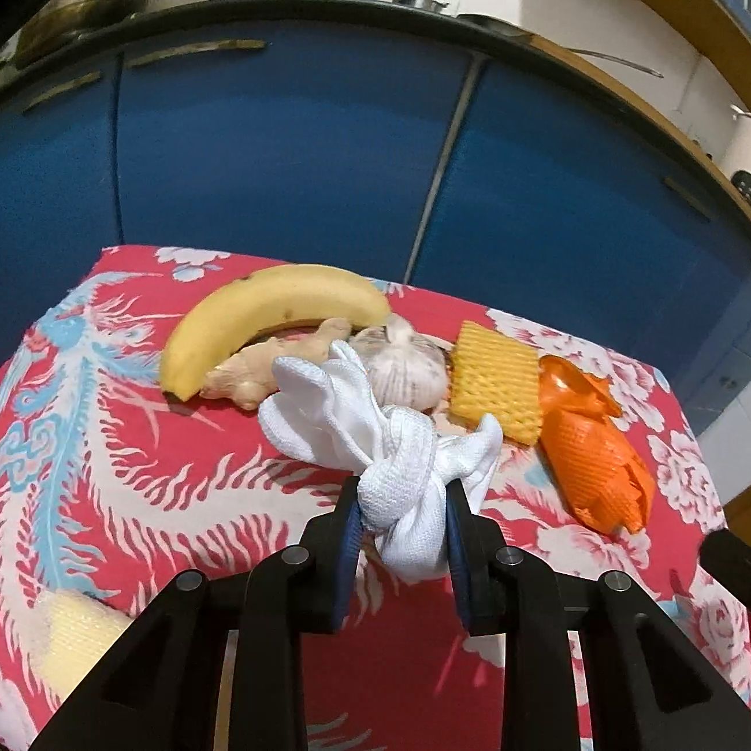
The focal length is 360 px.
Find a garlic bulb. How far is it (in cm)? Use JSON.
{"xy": [406, 366], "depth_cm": 16.5}
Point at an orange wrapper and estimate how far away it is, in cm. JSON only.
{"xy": [605, 480], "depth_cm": 15.3}
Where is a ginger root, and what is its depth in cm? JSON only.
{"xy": [242, 379], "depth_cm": 15.4}
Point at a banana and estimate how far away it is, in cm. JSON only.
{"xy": [284, 296], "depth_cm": 19.0}
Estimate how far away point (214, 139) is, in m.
0.257
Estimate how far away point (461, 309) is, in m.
0.274
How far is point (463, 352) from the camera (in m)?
0.207
